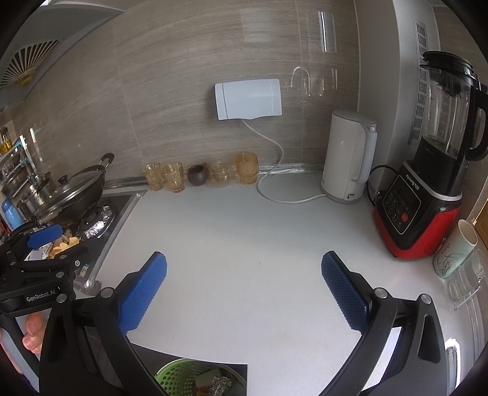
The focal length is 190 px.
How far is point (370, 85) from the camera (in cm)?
39.2
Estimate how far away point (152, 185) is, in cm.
65.5
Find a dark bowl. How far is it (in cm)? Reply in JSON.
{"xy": [197, 174], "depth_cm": 61.7}
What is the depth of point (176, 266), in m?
0.401
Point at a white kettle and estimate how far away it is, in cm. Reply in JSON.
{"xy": [353, 135], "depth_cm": 38.7}
